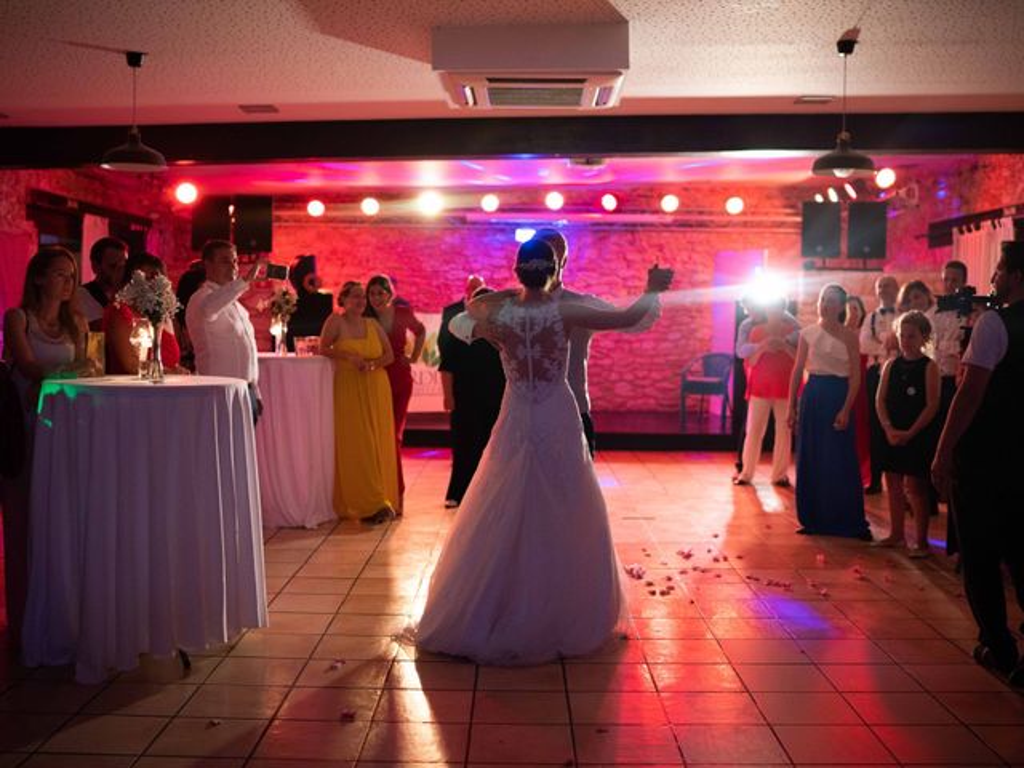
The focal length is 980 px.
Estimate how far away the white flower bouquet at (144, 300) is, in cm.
380.9
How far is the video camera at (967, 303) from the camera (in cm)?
521.1
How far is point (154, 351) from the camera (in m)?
3.78
